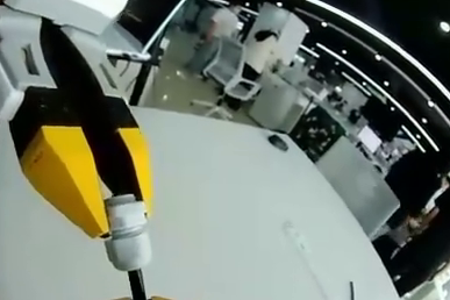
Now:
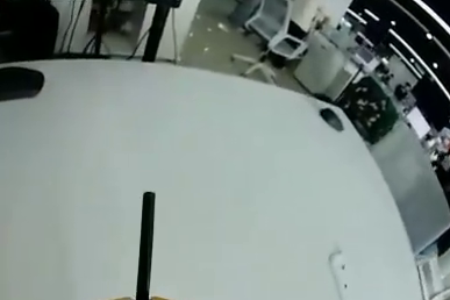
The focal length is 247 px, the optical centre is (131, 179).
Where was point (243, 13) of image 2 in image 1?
[201, 60]
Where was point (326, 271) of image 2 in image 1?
[282, 237]
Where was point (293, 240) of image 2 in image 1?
[253, 216]
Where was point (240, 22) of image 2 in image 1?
[198, 69]
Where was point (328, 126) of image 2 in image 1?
[275, 148]
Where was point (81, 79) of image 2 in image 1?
hidden
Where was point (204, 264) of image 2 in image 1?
[197, 224]
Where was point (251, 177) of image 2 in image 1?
[218, 179]
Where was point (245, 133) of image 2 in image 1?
[210, 153]
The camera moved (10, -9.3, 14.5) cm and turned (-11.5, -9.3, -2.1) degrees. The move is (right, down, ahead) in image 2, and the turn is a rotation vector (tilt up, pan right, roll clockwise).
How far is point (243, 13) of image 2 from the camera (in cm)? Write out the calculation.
Same point in image 1: (201, 60)
Lens distortion: too large to triangulate
Depth by eye ~ 278.9 cm
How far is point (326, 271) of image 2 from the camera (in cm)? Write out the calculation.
Same point in image 1: (282, 237)
Lens distortion: too large to triangulate
Depth by eye ~ 28.0 cm
